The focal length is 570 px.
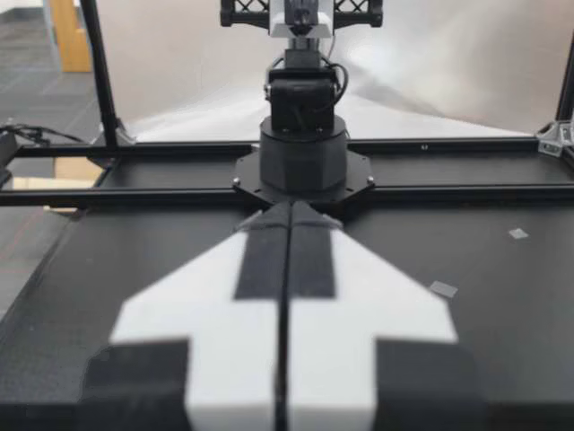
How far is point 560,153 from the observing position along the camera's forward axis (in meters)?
0.964

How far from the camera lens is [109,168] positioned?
0.965 m

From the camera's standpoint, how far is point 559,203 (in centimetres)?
81.2

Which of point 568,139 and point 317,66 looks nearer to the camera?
point 317,66

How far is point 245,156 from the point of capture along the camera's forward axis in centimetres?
90.9

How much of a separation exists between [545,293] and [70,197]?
64.7 centimetres

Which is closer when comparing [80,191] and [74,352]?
[74,352]

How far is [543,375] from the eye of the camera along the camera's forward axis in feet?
1.693

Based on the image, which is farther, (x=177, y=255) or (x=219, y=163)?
(x=219, y=163)

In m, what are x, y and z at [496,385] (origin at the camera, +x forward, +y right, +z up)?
(0.507, 0.189, -0.144)

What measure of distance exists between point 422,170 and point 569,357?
0.452 m

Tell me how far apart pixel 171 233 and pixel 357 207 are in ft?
0.860

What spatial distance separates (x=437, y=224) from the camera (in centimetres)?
76.8

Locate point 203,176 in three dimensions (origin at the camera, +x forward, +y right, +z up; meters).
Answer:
(0.924, -0.131, 0.077)

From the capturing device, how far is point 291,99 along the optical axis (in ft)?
2.380

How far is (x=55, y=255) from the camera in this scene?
72.2 centimetres

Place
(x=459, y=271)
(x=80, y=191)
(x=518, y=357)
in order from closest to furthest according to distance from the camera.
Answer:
(x=518, y=357), (x=459, y=271), (x=80, y=191)

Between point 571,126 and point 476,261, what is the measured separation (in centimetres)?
45.7

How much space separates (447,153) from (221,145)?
39.3 centimetres

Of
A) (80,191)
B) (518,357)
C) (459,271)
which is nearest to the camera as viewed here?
(518,357)

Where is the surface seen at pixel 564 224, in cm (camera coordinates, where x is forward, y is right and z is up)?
(76.0, 37.3, -0.1)

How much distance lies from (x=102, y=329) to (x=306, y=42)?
41.1 centimetres

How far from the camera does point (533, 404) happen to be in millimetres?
488
